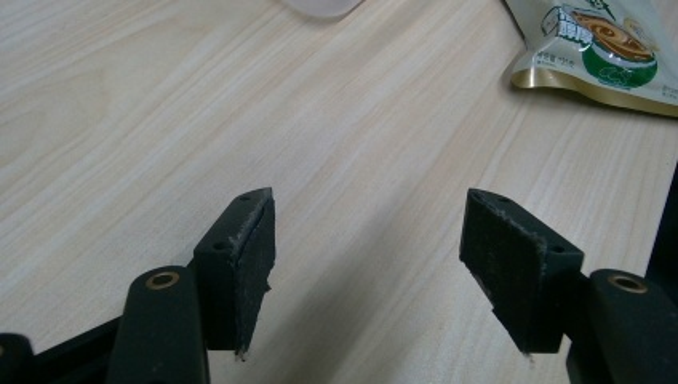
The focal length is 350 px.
Operator: What's the camera's distance to point (563, 50)?
Robot: approx. 0.181 m
Operator: Could you check if point (151, 112) is closer to the camera than 0.1 m?
Robot: no
Operator: Which is nearest the camera out of point (143, 245) and point (613, 24)?
Robot: point (143, 245)
Operator: what depth is point (483, 197) at
Robot: approx. 0.082 m
